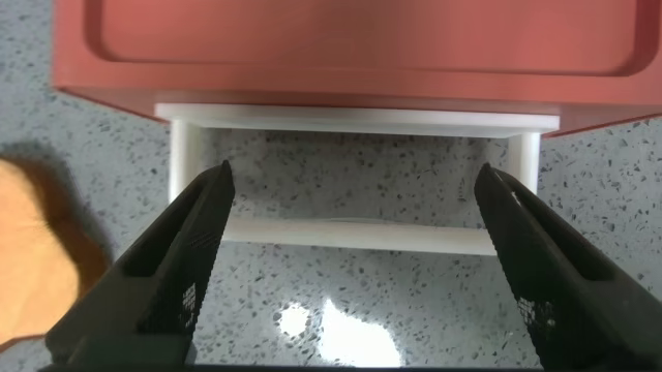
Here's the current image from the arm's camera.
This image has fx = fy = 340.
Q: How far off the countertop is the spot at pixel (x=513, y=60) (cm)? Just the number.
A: 7.6
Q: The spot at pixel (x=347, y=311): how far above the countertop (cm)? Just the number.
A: 0.0
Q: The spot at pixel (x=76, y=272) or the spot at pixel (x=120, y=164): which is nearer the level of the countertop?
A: spot at pixel (x=120, y=164)
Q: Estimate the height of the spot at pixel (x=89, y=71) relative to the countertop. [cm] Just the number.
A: 7.9
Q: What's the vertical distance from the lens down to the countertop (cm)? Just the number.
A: 17.9
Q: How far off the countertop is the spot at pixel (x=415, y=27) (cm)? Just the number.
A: 7.5
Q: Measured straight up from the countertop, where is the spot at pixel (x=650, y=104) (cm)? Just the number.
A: 7.9
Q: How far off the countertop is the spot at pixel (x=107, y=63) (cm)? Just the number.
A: 7.9
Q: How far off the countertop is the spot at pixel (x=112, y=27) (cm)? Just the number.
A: 7.6
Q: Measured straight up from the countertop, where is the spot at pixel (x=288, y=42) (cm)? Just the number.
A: 7.6
